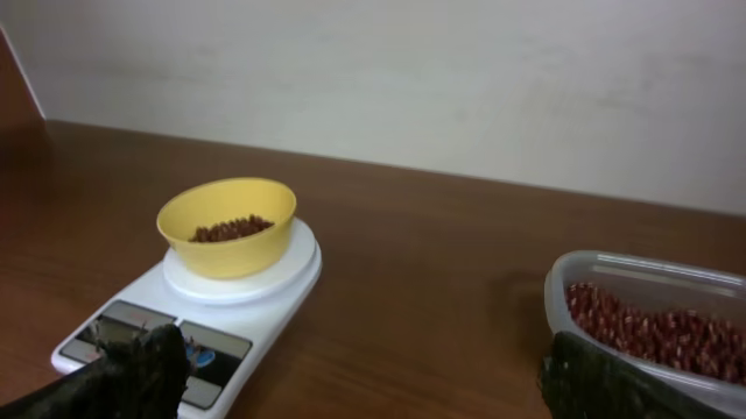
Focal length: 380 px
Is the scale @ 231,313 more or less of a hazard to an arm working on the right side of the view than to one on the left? Less.
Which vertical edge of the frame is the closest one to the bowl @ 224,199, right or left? Left.
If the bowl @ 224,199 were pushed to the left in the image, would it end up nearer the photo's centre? No.
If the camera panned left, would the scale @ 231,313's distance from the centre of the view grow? No.
